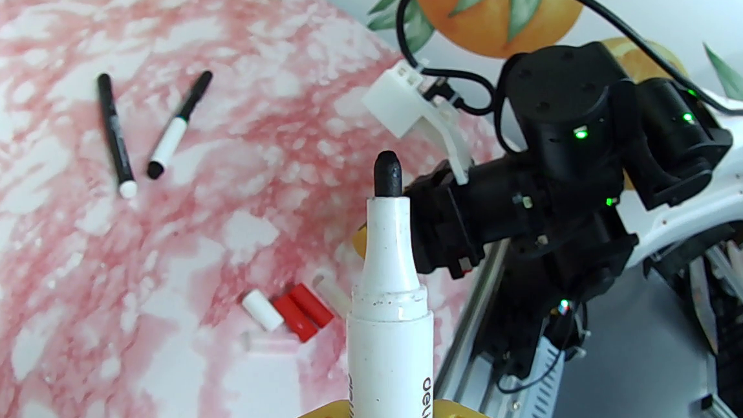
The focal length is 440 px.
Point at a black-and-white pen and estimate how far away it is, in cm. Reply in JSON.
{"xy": [174, 131], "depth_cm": 34.7}
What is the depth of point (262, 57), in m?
0.484
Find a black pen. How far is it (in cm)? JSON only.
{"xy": [106, 89], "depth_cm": 33.0}
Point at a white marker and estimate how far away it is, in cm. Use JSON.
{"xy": [390, 319], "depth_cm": 6.6}
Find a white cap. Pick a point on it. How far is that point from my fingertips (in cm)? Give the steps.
Where the fingertips would meet: pixel (368, 404), depth ≈ 9.2 cm
White cap: pixel (255, 303), depth ≈ 30.3 cm
Forward = object depth − fingertip depth = 30.3 − 9.2 = 21.1 cm
Right of the fingertips ≈ -9.4 cm
Down from the fingertips ≈ 2.8 cm
Total distance = √(forward² + right² + down²) = √(21.1² + (-9.4)² + 2.8²) = 23.3 cm
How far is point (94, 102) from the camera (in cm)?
33.0
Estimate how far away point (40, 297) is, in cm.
22.2
